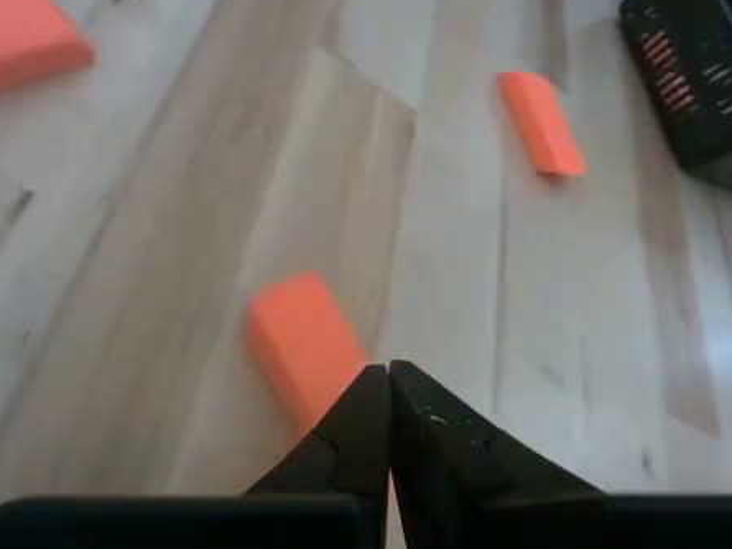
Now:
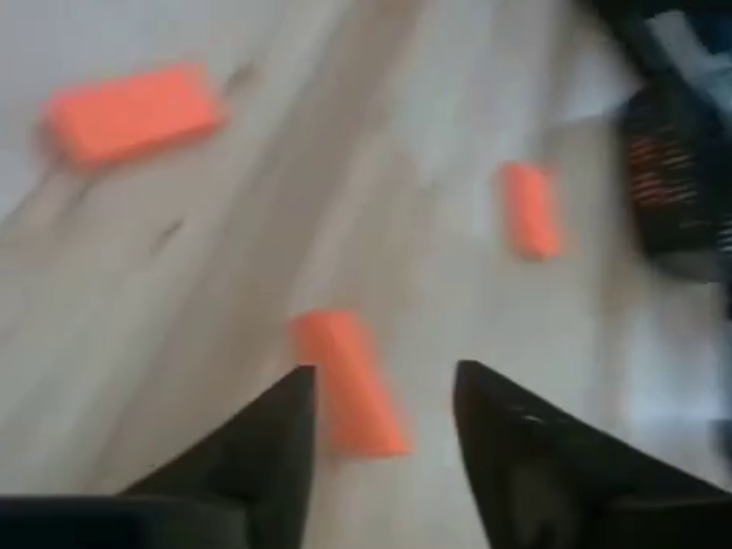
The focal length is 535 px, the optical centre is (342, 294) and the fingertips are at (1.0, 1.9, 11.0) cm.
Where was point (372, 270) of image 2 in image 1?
[343, 223]
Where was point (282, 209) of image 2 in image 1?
[199, 159]
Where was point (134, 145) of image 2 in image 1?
out of view
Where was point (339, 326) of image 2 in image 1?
[300, 302]
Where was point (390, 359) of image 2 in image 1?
[384, 336]
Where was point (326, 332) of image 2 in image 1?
[280, 315]
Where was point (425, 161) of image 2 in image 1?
[395, 82]
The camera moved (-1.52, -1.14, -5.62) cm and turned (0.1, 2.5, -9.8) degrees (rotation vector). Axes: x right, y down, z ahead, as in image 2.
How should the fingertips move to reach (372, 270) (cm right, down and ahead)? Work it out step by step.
Same point in image 1: (343, 223)
Lens distortion: small
Without the rotation = (343, 223) rotated by (-0.1, -2.5, 9.8) degrees = (332, 223)
Disparity in y = 223 - 270 = -47 px
Pixels from centre = 223 - 294 = -71 px
Depth = (focal length * move down - pixels from centre * move ahead) / disparity = (535 * (-1.14) - (-71) * (-5.62)) / (-47) = (-609.9 - 399.02) / (-47) = -1008.92 / (-47) = 21.5 cm
Right of the camera = (x - centre x) * depth / focal length = (372 - 342) * 21.5 / 535 = 1.2 cm
Down from the camera = (y - centre y) * depth / focal length = (270 - 294) * 21.5 / 535 = -1.0 cm
Offset = (right, down, depth) - fingertips = (1.2, -1.0, 21.5) - (1.0, 1.9, 11.0) = (0.2, -2.9, 10.5) cm
If I closed now, would that point be between the fingertips? no
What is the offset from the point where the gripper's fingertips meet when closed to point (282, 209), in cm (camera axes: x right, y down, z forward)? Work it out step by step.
Same point in image 1: (199, 159)
Lens distortion: small
Without the rotation = (199, 159) rotated by (-0.1, -2.5, 9.8) degrees = (199, 134)
Disparity in x = 199 - 282 = -83 px
Pixels from centre = 199 - 342 = -143 px
Depth = (focal length * move right - pixels from centre * move ahead) / disparity = (535 * (-1.52) - (-143) * (-5.62)) / (-83) = (-813.2 - 803.66) / (-83) = -1616.86 / (-83) = 19.5 cm
Right of the camera = (x - centre x) * depth / focal length = (282 - 342) * 19.5 / 535 = -2.2 cm
Down from the camera = (y - centre y) * depth / focal length = (209 - 294) * 19.5 / 535 = -3.1 cm
Offset = (right, down, depth) - fingertips = (-2.2, -3.1, 19.5) - (1.0, 1.9, 11.0) = (-3.2, -5.0, 8.5) cm
If I closed now, would that point be between the fingertips? no
